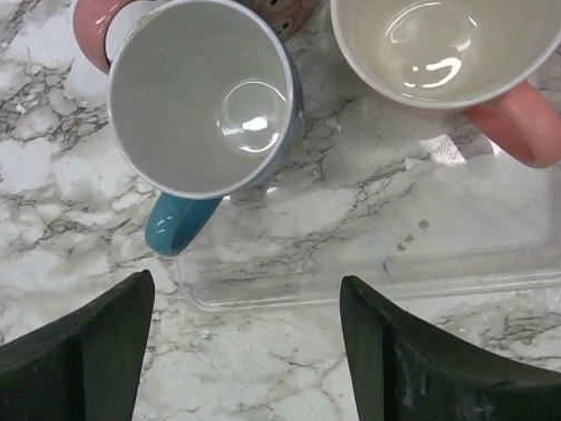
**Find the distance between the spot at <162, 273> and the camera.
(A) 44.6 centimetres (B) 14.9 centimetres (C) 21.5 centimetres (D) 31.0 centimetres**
D

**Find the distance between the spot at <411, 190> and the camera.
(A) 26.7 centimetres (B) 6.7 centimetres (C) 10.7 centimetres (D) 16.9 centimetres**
A

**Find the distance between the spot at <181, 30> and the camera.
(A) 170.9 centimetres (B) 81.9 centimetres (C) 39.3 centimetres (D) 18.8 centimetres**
D

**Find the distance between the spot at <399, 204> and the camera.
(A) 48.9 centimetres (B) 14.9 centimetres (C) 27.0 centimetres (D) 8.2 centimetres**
C

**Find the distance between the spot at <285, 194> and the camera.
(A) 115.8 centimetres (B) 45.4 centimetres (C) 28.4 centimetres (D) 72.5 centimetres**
C

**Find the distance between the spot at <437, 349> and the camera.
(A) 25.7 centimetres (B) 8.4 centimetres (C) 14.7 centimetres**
B

